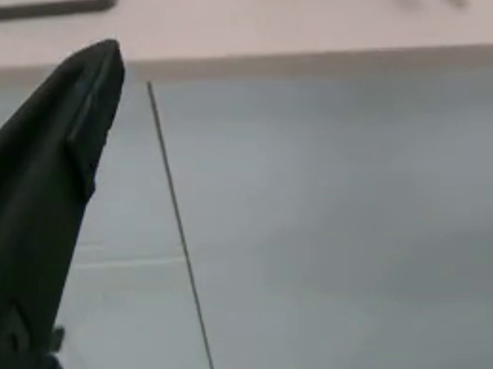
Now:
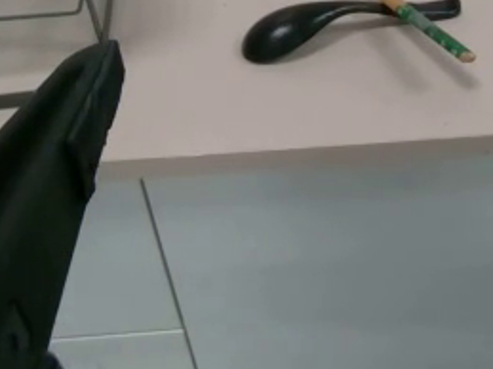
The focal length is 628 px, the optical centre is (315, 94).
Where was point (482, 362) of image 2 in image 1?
[474, 302]
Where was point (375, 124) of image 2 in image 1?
[371, 35]
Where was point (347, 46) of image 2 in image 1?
out of view
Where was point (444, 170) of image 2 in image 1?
[436, 83]
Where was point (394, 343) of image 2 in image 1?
[389, 277]
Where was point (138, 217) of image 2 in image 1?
[145, 127]
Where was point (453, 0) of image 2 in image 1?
out of view
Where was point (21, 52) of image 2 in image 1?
out of view
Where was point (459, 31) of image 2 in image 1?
out of view
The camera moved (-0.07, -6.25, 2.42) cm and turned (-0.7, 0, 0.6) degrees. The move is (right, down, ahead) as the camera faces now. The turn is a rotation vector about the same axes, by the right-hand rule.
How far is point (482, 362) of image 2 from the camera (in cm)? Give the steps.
Same point in image 1: (474, 302)
Lens distortion: small
Corrected for the turn = (474, 302) rotated by (0.7, 0, -0.6) degrees = (475, 292)
Disparity in y = 292 - 362 = -70 px
Pixels from centre = 292 - 94 = 198 px
Depth = (focal length * move down - pixels from centre * move ahead) / disparity = (628 * (-6.25) - 198 * 2.42) / (-70) = (-3925 - 479.16) / (-70) = -4404.16 / (-70) = 62.9 cm
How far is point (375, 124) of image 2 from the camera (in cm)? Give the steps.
Same point in image 1: (371, 35)
Lens distortion: small
Corrected for the turn = (371, 35) rotated by (0.7, 0, -0.6) degrees = (370, 27)
Disparity in y = 27 - 124 = -97 px
Pixels from centre = 27 - 94 = -67 px
Depth = (focal length * move down - pixels from centre * move ahead) / disparity = (628 * (-6.25) - (-67) * 2.42) / (-97) = (-3925 - (-162.14)) / (-97) = -3762.86 / (-97) = 38.8 cm
